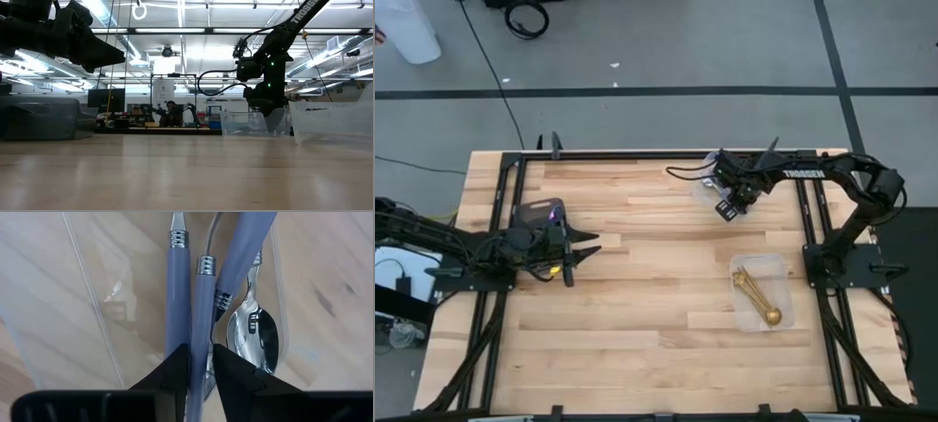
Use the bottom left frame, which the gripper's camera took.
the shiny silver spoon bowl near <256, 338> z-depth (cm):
12
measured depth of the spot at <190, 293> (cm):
11
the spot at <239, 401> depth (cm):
7
